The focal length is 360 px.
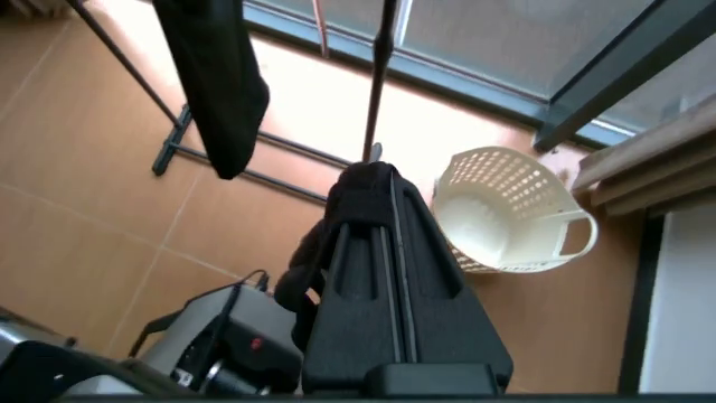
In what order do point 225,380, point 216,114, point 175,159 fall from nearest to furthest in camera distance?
point 216,114 < point 225,380 < point 175,159

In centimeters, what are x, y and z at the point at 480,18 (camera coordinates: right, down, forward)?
(41.0, -60.9, 119.3)

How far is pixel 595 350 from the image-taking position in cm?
125.9

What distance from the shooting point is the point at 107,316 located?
3.989 ft

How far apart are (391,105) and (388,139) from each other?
0.15 meters

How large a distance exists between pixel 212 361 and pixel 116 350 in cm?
44.2

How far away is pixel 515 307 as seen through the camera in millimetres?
1284

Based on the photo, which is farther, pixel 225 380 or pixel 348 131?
pixel 348 131

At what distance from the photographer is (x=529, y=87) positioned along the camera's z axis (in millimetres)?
1413

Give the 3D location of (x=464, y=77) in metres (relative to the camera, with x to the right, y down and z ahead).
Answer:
(0.434, -0.499, 1.451)

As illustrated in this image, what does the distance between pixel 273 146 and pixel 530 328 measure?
115.4cm

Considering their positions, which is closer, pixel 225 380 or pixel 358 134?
pixel 225 380

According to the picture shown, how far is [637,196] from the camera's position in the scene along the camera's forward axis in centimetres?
120.7

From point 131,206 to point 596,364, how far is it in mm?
1755

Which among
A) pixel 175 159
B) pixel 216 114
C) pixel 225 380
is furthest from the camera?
pixel 175 159

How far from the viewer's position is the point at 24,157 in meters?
1.35

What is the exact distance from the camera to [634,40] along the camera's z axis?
0.98 m

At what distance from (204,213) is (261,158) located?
0.958ft

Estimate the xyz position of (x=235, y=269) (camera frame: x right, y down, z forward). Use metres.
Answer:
(-0.430, 0.238, 1.283)

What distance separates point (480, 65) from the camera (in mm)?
1394

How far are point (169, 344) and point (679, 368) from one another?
1444 mm

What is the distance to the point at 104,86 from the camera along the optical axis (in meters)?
1.45
